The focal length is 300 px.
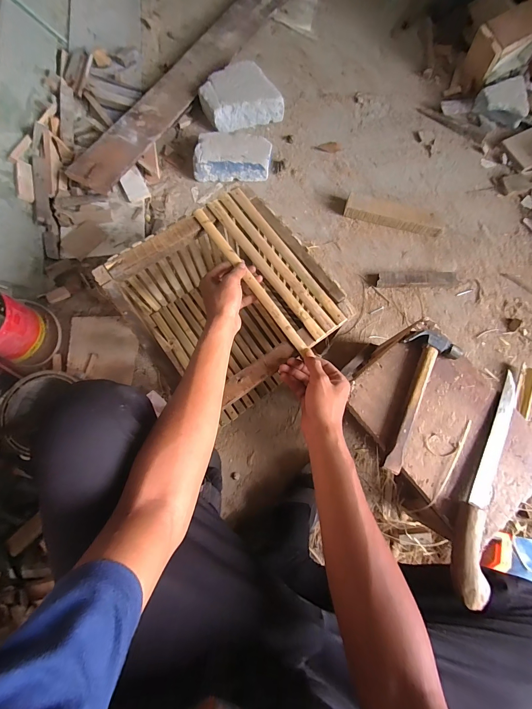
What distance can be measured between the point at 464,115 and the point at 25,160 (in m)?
1.27

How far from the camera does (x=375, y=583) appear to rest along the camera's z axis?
1.035 ft

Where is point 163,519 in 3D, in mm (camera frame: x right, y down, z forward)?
(-100, 162, 298)

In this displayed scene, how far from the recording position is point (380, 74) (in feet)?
3.28

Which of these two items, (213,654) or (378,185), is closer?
(213,654)

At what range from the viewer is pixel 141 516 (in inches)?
11.30

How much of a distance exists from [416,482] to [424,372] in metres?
0.18

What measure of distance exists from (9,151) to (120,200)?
0.874 ft

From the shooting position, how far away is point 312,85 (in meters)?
0.98

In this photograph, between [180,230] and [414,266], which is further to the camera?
[414,266]

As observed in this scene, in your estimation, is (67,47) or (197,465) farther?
(67,47)

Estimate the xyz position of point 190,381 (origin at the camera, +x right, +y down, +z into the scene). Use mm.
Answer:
(-96, 34, 389)

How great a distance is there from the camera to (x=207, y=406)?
38.9 cm

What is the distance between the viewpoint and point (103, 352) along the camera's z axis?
73.1 centimetres

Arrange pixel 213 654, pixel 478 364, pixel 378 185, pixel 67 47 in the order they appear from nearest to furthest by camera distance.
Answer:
1. pixel 213 654
2. pixel 478 364
3. pixel 378 185
4. pixel 67 47

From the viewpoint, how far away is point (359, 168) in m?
0.90

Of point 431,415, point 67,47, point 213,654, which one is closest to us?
point 213,654

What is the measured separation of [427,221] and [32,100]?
1.14m

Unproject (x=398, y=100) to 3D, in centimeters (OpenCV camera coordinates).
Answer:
(42.0, -80.8, 96.8)

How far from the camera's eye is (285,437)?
0.70m

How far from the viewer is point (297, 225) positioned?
85.3 cm

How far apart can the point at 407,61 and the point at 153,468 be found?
142.2 cm

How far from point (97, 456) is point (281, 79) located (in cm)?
119.0
